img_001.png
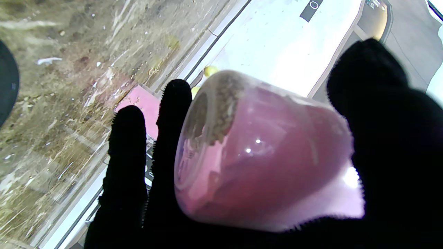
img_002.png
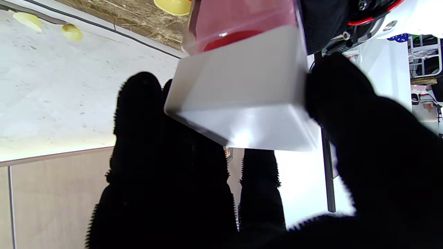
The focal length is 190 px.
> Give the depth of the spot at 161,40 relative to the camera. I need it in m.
0.646 meters, roughly.
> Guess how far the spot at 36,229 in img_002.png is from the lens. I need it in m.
I'd estimate 0.324 meters.
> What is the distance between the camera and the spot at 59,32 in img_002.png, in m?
Approximately 0.419 meters.
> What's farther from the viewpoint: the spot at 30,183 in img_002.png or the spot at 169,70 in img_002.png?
The spot at 169,70 in img_002.png is deeper.
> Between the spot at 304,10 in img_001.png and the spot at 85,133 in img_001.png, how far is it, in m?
About 0.683 meters apart.
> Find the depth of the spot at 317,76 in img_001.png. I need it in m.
Estimated at 0.576 meters.
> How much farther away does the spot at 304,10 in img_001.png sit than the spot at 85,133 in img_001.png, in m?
Just about 0.373 meters.
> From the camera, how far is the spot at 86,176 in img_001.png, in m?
0.357 meters.
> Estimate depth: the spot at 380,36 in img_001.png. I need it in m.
It's 0.642 meters away.
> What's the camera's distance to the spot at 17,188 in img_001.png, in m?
The depth is 0.167 meters.
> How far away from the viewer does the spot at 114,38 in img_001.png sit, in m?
Looks like 0.154 meters.
